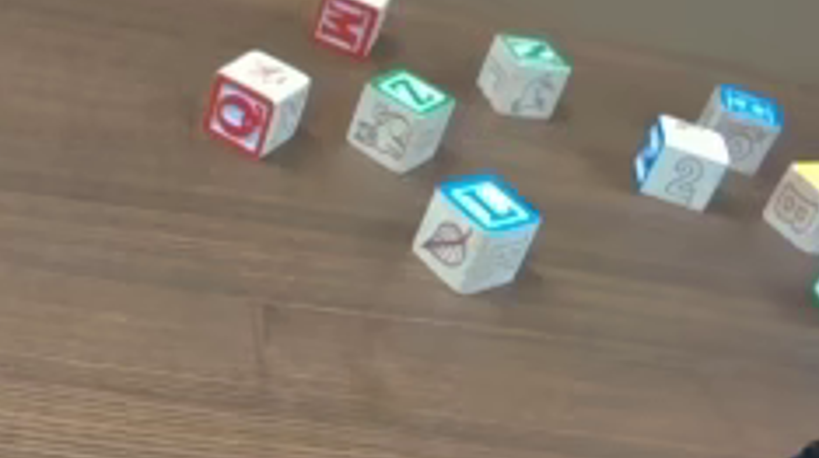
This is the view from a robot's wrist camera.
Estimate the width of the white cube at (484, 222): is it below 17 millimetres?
No.
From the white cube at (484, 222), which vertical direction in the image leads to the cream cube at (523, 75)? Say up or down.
Up.
